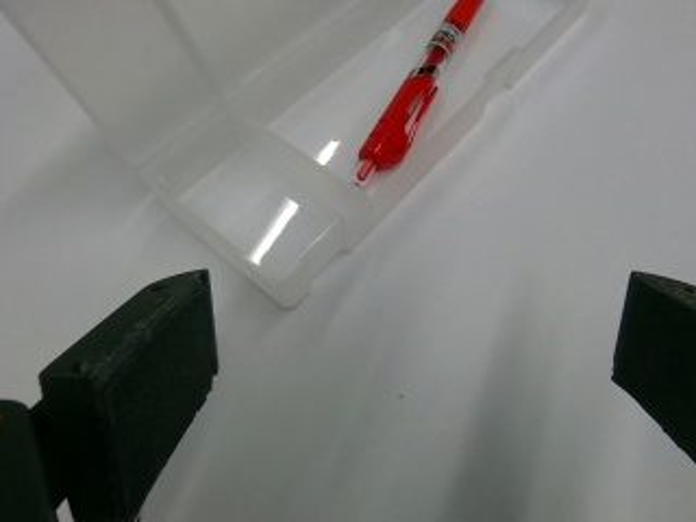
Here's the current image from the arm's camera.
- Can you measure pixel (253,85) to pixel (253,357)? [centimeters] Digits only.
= 12.6
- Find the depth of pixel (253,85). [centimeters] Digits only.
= 21.5
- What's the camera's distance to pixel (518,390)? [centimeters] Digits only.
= 14.3
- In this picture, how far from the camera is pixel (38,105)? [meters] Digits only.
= 0.222
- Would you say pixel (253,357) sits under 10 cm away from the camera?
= No
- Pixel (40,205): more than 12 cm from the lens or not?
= Yes
